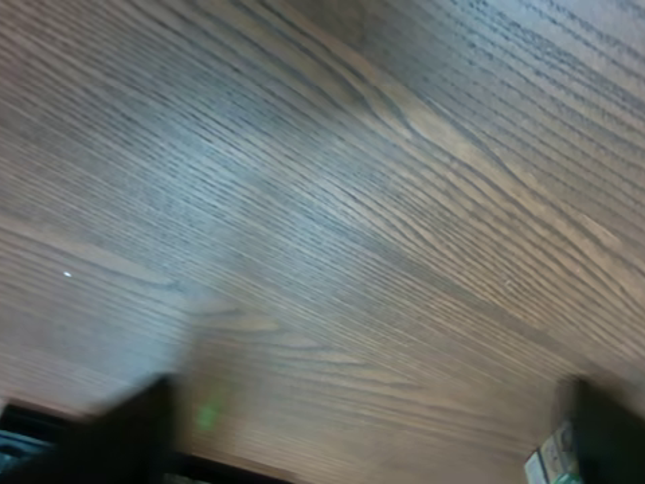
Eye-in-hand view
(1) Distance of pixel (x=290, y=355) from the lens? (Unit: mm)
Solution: The depth is 295 millimetres.
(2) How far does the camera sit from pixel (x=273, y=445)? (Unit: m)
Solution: About 0.382 metres from the camera.
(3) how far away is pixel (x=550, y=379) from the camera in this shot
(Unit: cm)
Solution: Roughly 29.4 centimetres.
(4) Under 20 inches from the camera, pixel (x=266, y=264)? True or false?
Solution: true
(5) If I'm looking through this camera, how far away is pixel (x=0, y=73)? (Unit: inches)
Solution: It's about 7.3 inches away.
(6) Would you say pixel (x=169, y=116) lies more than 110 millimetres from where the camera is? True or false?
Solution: true
